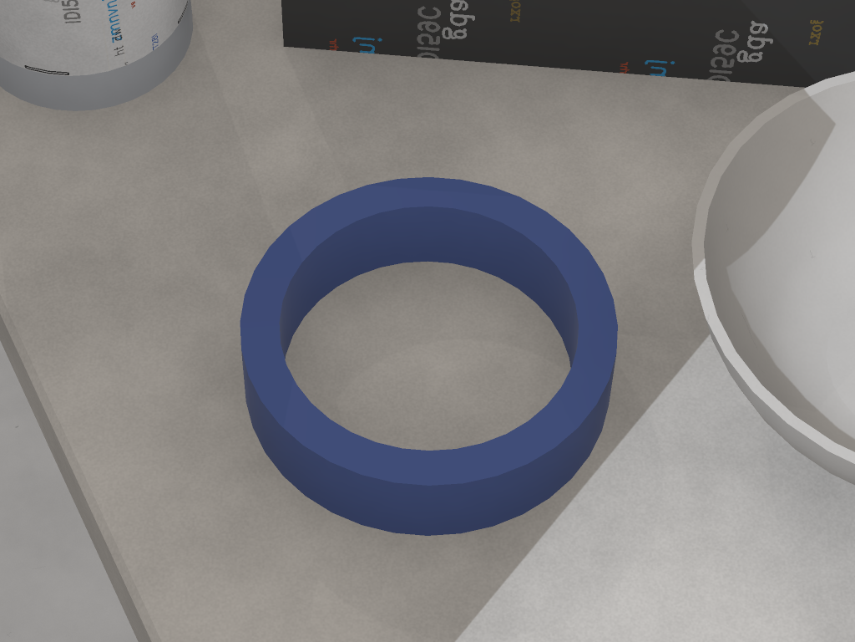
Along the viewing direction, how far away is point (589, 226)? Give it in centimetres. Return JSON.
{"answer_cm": 61.9}
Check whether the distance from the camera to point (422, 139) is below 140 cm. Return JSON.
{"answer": true}
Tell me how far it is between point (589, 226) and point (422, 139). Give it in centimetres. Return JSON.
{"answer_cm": 5.6}
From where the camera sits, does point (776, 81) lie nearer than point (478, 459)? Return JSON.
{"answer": false}
